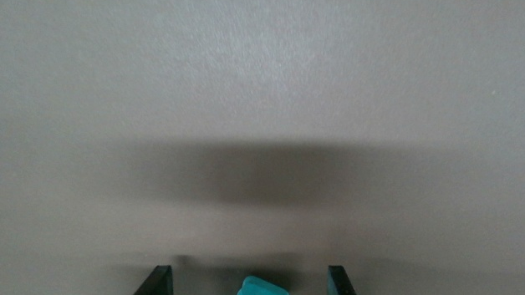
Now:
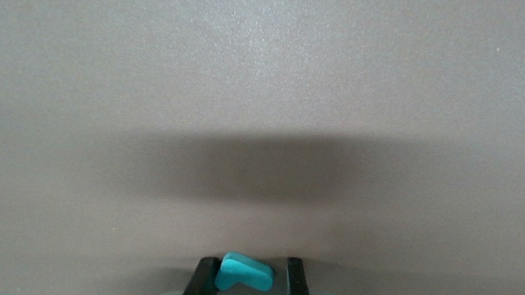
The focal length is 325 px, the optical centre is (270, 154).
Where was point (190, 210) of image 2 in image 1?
[216, 237]
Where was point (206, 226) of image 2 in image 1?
[230, 252]
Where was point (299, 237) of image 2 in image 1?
[316, 262]
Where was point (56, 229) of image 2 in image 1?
[93, 256]
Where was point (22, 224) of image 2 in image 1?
[63, 251]
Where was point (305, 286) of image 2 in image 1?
on the gripper
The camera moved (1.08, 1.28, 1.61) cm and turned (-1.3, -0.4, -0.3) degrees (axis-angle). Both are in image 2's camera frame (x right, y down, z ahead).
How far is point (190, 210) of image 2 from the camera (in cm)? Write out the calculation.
Same point in image 1: (216, 237)
Lens distortion: small
Corrected for the turn = (216, 237) rotated by (1.3, 0.4, 0.3) degrees = (218, 229)
Shift in x = 218 - 190 = 28 px
Pixels from centre = 218 - 270 = -52 px
Depth = (focal length * move right - pixels from centre * move ahead) / shift = (325 * 1.08 - (-52) * 1.61) / 28 = (351 - (-83.72)) / 28 = 434.72 / 28 = 15.5 cm
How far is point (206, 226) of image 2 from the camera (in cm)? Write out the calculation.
Same point in image 1: (230, 252)
Lens distortion: small
Corrected for the turn = (230, 252) rotated by (1.3, 0.4, 0.3) degrees = (232, 244)
Shift in x = 232 - 206 = 26 px
Pixels from centre = 232 - 270 = -38 px
Depth = (focal length * move right - pixels from centre * move ahead) / shift = (325 * 1.08 - (-38) * 1.61) / 26 = (351 - (-61.18)) / 26 = 412.18 / 26 = 15.9 cm
